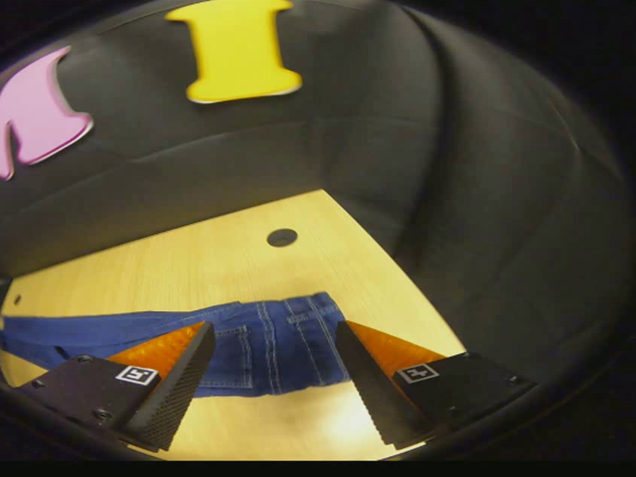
The camera sees the surface at (162,298) at a depth of 312 mm.
Seen from the camera, the surface at (345,261) lies at a depth of 364 mm.
The surface at (379,278) appears at a camera distance of 341 mm.
Between the surface at (319,387) and the surface at (183,364), the greater distance from the camera belongs to the surface at (319,387).
